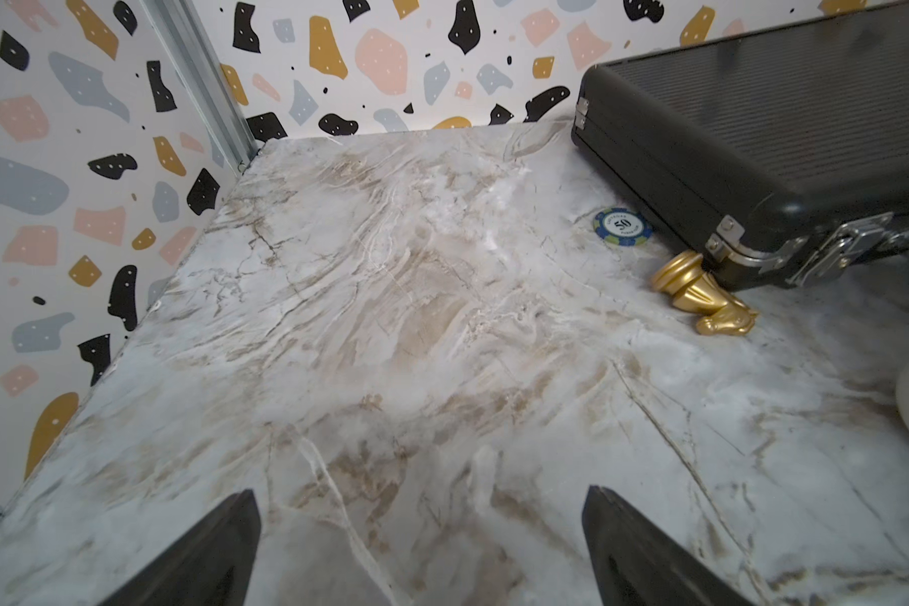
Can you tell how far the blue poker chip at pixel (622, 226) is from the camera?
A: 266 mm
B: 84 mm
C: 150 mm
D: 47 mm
A: 266 mm

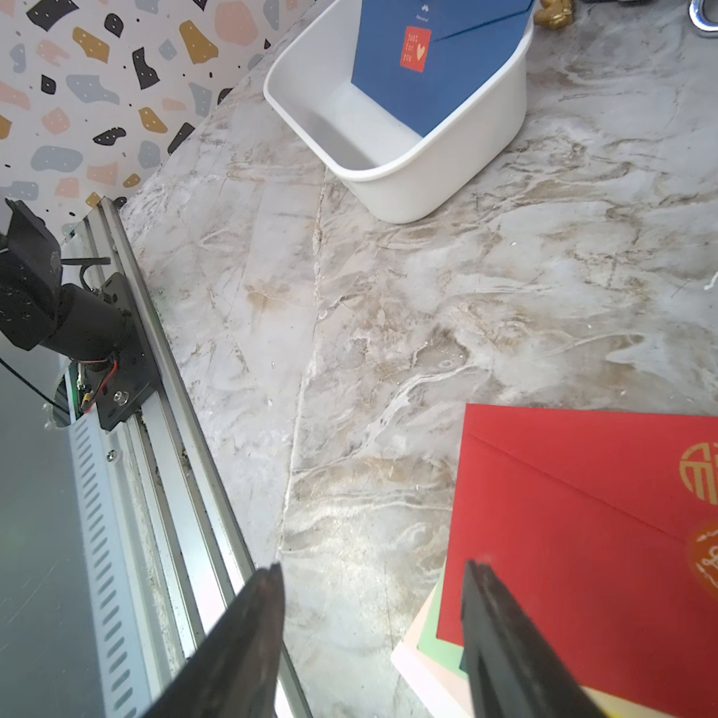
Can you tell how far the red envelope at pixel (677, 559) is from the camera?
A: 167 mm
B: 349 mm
A: 167 mm

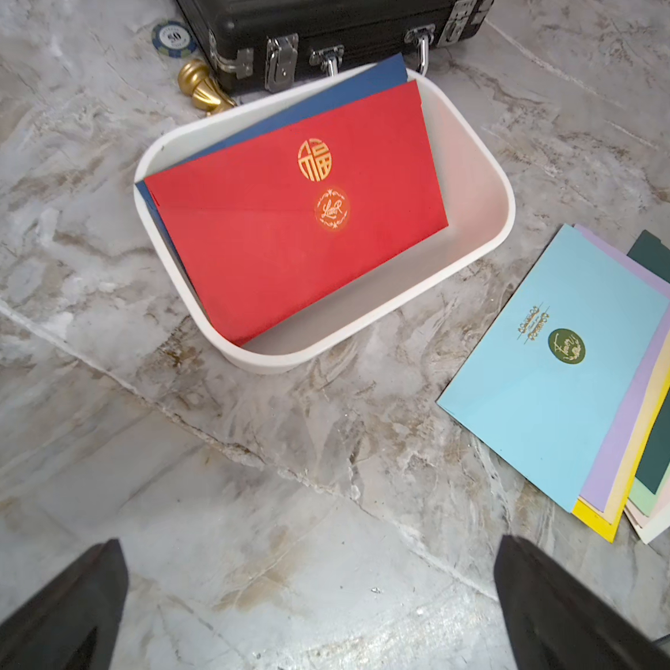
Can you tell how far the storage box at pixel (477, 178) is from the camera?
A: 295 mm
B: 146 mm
A: 295 mm

